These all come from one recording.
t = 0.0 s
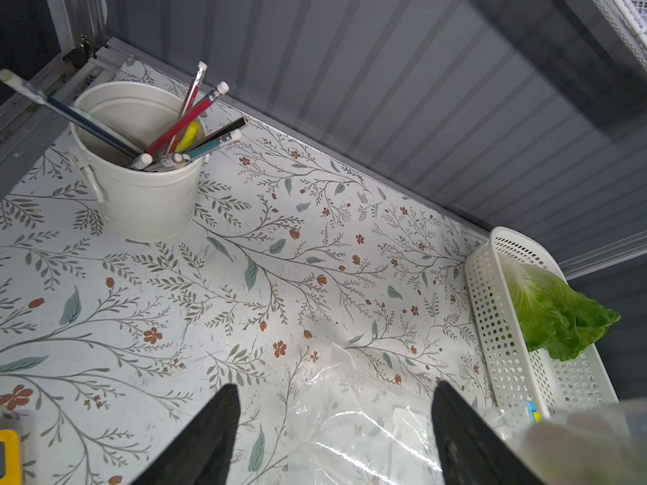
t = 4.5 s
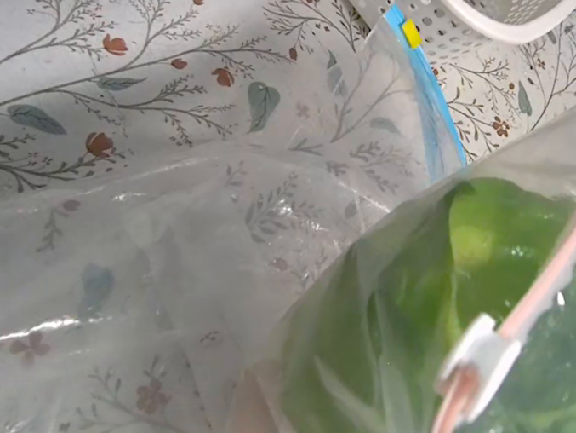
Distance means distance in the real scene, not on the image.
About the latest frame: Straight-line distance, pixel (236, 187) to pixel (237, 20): 10.2 cm.
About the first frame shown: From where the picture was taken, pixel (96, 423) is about 22.8 cm away.
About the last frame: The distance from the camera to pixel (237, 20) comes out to 35.3 cm.
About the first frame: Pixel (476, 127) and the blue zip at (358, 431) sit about 49.2 cm from each other.
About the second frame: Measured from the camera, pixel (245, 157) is 32.7 cm away.
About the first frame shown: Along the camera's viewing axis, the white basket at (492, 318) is 45.4 cm out.
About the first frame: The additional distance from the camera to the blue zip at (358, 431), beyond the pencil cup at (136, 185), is 9.3 cm.
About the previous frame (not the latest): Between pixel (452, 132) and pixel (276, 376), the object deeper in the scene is pixel (452, 132).
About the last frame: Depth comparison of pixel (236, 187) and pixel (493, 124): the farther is pixel (493, 124).
